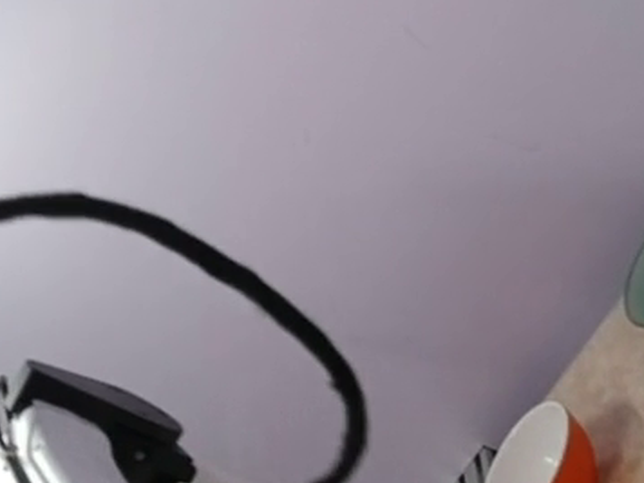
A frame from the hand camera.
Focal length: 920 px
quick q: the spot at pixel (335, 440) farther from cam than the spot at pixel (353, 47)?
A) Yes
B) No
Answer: A
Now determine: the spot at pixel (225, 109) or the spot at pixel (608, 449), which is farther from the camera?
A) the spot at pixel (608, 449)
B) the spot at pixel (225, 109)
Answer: B
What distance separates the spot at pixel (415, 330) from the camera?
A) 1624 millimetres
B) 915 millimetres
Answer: B
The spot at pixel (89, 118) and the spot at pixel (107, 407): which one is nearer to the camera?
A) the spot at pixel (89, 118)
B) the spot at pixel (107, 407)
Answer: B
